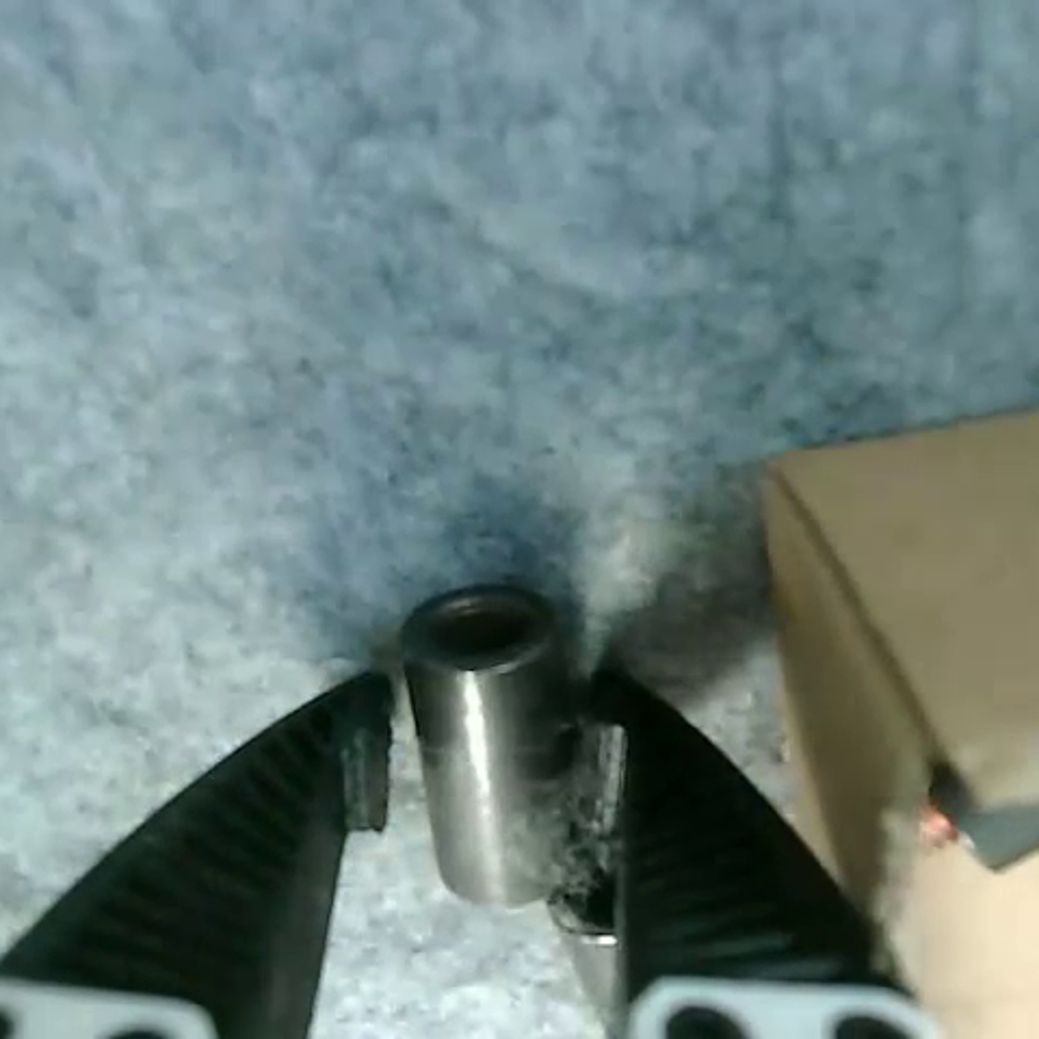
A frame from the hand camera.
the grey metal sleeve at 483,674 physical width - 1.7 cm
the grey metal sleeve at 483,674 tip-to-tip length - 3.6 cm
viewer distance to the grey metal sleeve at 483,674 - 9.5 cm
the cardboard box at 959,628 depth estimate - 7.1 cm
